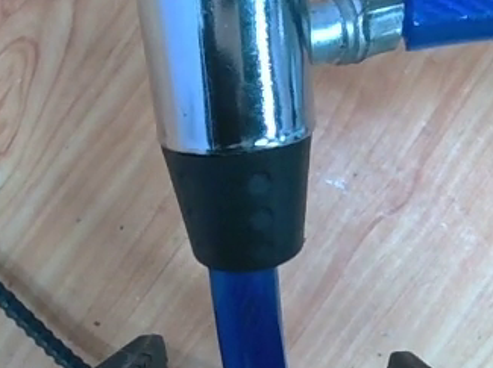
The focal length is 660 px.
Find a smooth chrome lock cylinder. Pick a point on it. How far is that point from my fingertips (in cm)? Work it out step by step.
Where the fingertips would meet: at (273, 357), depth ~ 14.9 cm
Smooth chrome lock cylinder: at (223, 5), depth ~ 8.6 cm
Ahead = object depth - fingertip depth = 8.6 - 14.9 = -6.3 cm
Right of the fingertips ~ -0.6 cm
Down from the fingertips ~ -5.4 cm
Straight-line distance = sqrt(ahead**2 + right**2 + down**2) = sqrt((-6.3)**2 + (-0.6)**2 + (-5.4)**2) = 8.3 cm
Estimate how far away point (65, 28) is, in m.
0.180
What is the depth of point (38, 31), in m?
0.179
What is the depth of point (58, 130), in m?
0.183
